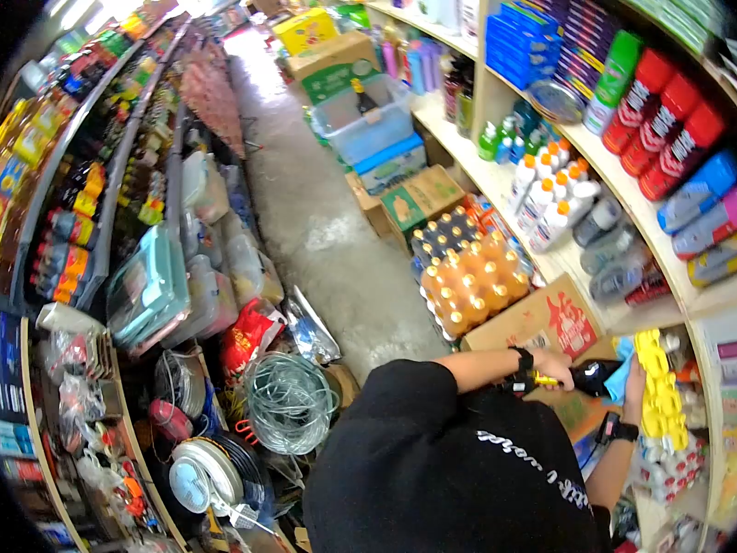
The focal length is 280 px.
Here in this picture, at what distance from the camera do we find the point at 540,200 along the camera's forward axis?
58.3 centimetres

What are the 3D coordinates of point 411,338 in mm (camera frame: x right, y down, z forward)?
(210, 311, 1376)

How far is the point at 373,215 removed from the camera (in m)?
1.372

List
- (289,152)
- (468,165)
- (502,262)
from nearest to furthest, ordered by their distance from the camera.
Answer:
(502,262), (468,165), (289,152)

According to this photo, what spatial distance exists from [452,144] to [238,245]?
1.107 m

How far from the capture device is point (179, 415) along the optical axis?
2.443ft

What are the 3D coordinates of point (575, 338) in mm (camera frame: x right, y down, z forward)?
(470, 144, 506)

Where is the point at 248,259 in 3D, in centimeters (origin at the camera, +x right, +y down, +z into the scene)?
(-59.6, -8.4, 130.8)

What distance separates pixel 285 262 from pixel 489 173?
1.239 metres

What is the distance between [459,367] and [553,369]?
0.704 feet

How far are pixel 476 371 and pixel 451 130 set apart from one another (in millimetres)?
832

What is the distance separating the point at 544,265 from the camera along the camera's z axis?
2.312ft

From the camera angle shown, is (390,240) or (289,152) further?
(289,152)

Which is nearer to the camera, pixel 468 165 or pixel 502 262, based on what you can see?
pixel 502 262

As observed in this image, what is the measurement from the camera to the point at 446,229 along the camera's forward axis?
96.0cm

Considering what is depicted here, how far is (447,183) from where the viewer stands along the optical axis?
1.050 meters

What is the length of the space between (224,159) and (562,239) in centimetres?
265.1

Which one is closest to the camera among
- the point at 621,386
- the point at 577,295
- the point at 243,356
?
the point at 621,386

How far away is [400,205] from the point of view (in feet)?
3.411

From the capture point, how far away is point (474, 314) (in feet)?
2.293

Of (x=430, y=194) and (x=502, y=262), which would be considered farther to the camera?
(x=430, y=194)

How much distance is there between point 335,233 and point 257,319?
686mm

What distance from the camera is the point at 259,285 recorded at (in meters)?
1.251
